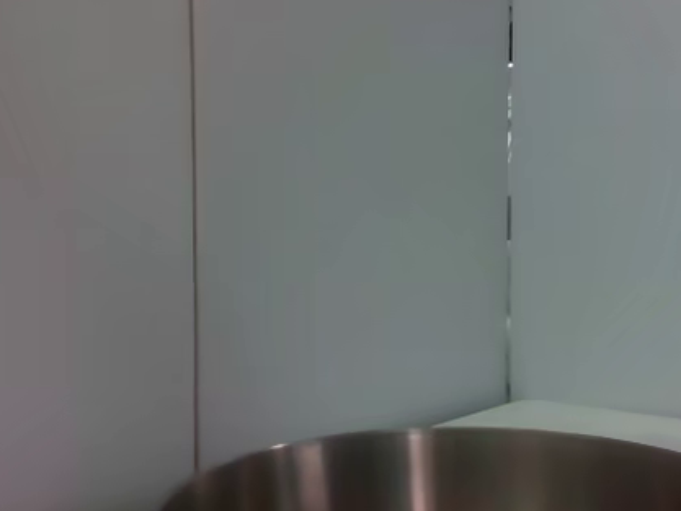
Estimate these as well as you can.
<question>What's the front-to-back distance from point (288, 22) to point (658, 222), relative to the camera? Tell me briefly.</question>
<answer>Just about 0.14m.</answer>
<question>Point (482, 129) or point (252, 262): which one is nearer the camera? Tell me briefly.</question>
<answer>It's point (252, 262).</answer>
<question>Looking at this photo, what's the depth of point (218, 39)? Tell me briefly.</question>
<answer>Depth: 0.68m.</answer>
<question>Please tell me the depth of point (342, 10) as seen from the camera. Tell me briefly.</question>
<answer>I'd estimate 0.77m.</answer>
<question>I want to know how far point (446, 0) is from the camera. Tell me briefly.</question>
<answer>Maybe 0.87m.</answer>
